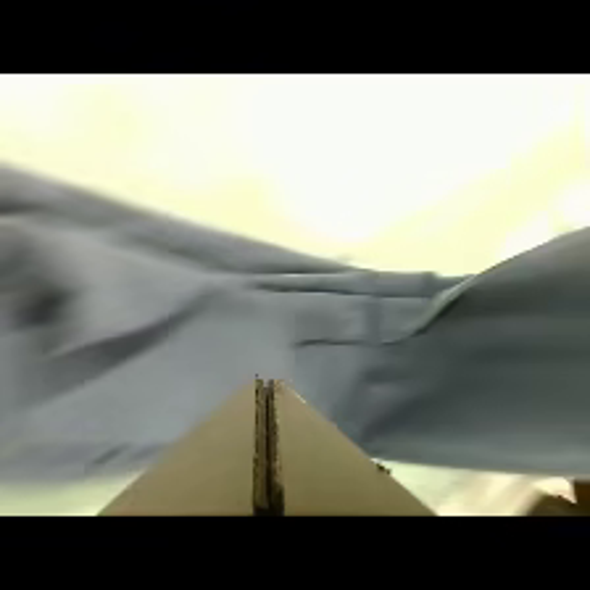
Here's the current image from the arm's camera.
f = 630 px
Between the point at (51, 341) and the point at (483, 125), the one more in the foreground is the point at (51, 341).
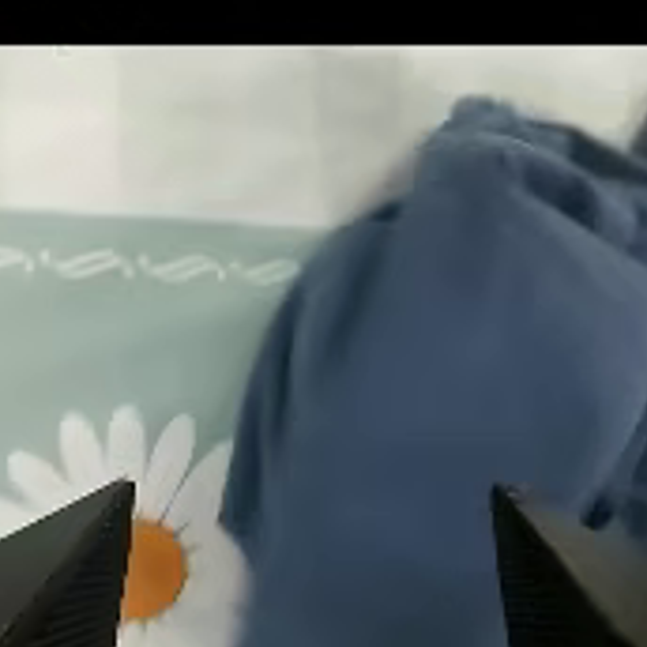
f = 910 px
Between the point at (637, 129) and the point at (284, 393), the one more in the foreground is the point at (284, 393).
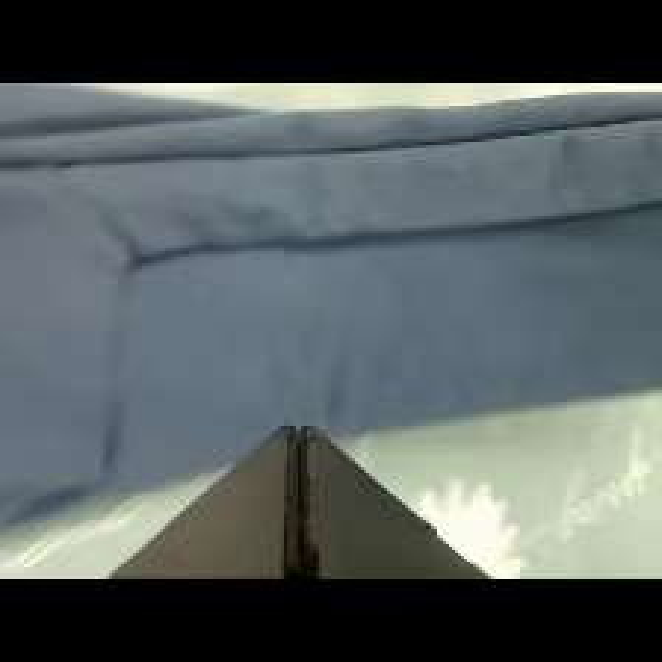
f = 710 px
Between the point at (155, 350) and the point at (427, 134), the one more in the foreground is the point at (155, 350).
